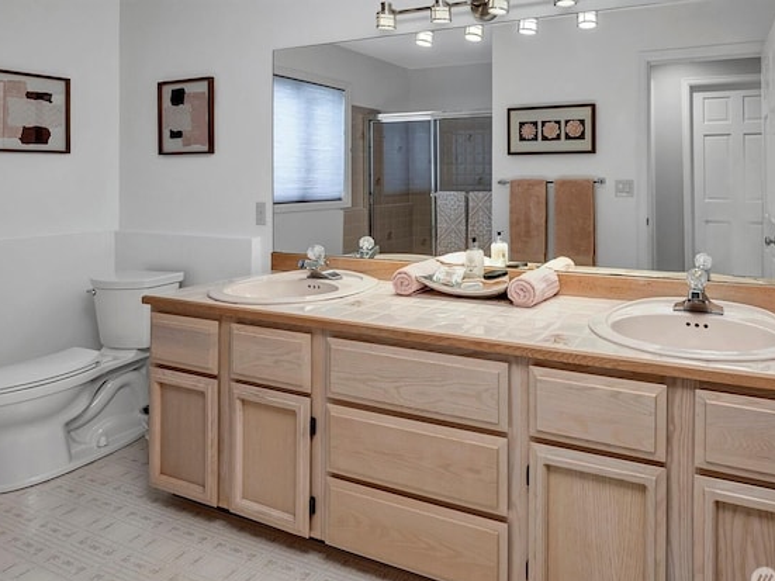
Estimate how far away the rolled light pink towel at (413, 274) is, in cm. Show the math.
Edges: (392, 287), (441, 266)
True span ≈ 18.4 cm
Span in pixels = sqrt((441 - 392)^2 + (287 - 266)^2) = 53 px
Focal length ≈ 650 px
Depth = focal length * true span / span in pixels = 650 * 18.4 / 53 = 225.7 cm
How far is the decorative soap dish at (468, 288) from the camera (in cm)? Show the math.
Edges: (421, 283), (507, 287)
True span ≈ 28.7 cm
Span in pixels = sqrt((507 - 421)^2 + (287 - 283)^2) = 86 px
Depth = focal length * true span / span in pixels = 650 * 28.7 / 86 = 216.9 cm
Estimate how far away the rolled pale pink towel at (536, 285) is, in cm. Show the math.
Edges: (508, 299), (558, 276)
True span ≈ 17.2 cm
Span in pixels = sqrt((558 - 508)^2 + (299 - 276)^2) = 55 px
Depth = focal length * true span / span in pixels = 650 * 17.2 / 55 = 203.3 cm
